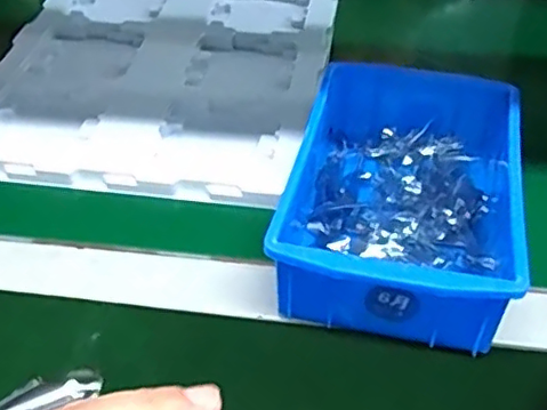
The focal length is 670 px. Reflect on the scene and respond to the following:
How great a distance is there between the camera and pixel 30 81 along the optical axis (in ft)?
1.851

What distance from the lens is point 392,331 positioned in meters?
0.371

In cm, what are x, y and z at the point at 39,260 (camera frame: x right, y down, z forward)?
(-15.0, 3.6, 42.8)

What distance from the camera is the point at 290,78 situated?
566 mm

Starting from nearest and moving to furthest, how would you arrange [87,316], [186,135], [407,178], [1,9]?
[87,316], [407,178], [186,135], [1,9]

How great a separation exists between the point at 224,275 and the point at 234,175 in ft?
0.267

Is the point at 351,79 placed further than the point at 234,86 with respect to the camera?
No

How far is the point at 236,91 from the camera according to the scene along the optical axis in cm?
56.1

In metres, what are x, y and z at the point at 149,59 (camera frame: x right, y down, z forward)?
(-0.109, -0.127, 0.590)

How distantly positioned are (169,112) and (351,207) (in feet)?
0.588

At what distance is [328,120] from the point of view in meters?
0.504

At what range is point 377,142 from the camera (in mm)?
500

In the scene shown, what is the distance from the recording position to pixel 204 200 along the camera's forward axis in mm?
472

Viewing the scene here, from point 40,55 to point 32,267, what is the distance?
0.807 ft

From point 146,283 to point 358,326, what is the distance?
0.473 ft

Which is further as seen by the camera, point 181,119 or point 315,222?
point 181,119

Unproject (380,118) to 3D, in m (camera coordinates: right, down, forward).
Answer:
(0.079, -0.064, 0.496)

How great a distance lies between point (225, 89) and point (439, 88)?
180 mm

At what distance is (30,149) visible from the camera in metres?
0.507

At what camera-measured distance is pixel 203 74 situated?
582 millimetres

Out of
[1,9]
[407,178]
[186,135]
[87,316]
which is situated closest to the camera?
[87,316]

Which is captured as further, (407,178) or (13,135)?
(13,135)

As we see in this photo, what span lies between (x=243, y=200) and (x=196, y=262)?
0.057m
